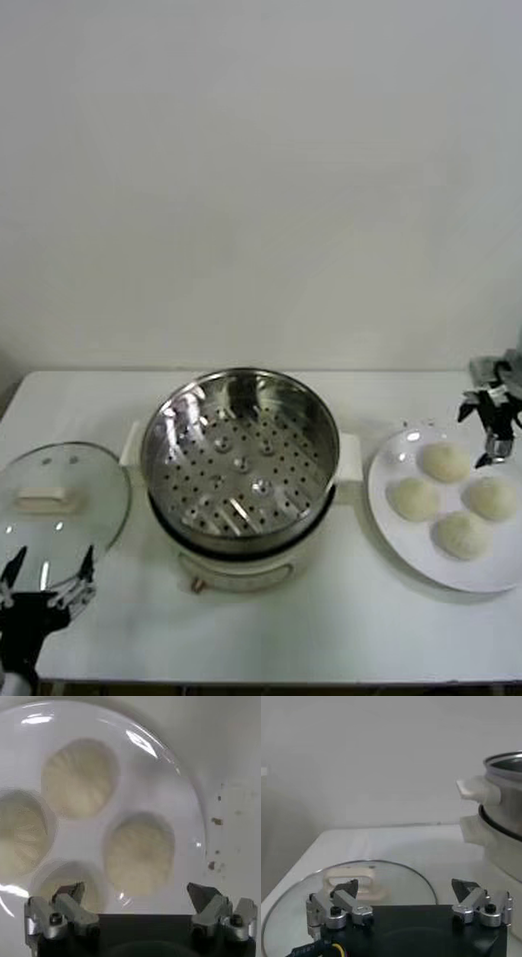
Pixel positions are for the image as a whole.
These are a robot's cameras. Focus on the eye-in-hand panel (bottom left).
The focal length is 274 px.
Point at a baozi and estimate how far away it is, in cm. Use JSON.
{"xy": [80, 778], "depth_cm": 30.9}
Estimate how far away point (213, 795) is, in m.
0.339
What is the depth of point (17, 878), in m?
0.303
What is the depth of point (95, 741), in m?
0.307
